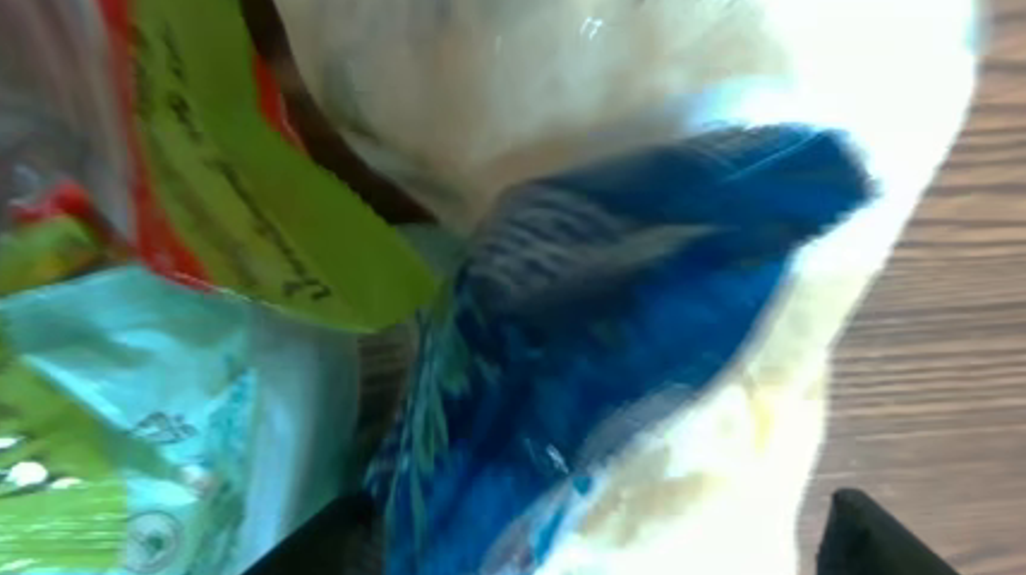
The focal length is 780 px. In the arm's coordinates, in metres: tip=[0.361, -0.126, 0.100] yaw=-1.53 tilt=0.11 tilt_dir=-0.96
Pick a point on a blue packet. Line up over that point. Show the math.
Blue packet: at (590, 319)
Spot straight below the gripper: (579, 508)
Offset right in the image: about 0.001 m
Offset up in the image: about 0.026 m
Image right, in the arm's axes = (cos(yaw), sin(yaw)) = (cos(-1.53), sin(-1.53)) = (0.041, -0.999)
Image up, in the arm's axes = (-sin(yaw), cos(yaw)) = (0.999, 0.041)
Move = offset right * image right + offset up * image up = 0.001 * (0.041, -0.999) + 0.026 * (0.999, 0.041) = (0.026, 0.000) m
New position = tip + move = (0.361, -0.126) + (0.026, 0.000) = (0.387, -0.126) m
Distance to move = sqrt(0.026^2 + 0.000^2) = 0.026 m
Lined up to begin with (within 0.02 m)? 0.026 >= 0.02, so no
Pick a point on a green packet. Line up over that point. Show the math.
Green packet: at (260, 231)
Spot straight below the gripper: (579, 508)
Offset right in the image: about -0.043 m
Offset up in the image: about 0.030 m
Image right, in the arm's axes = (cos(yaw), sin(yaw)) = (cos(-1.53), sin(-1.53)) = (0.041, -0.999)
Image up, in the arm's axes = (-sin(yaw), cos(yaw)) = (0.999, 0.041)
Move = offset right * image right + offset up * image up = -0.043 * (0.041, -0.999) + 0.030 * (0.999, 0.041) = (0.028, 0.044) m
New position = tip + move = (0.361, -0.126) + (0.028, 0.044) = (0.389, -0.082) m
Distance to move = sqrt(0.028^2 + 0.044^2) = 0.052 m
Lined up to begin with (within 0.02 m)? 0.052 >= 0.02, so no
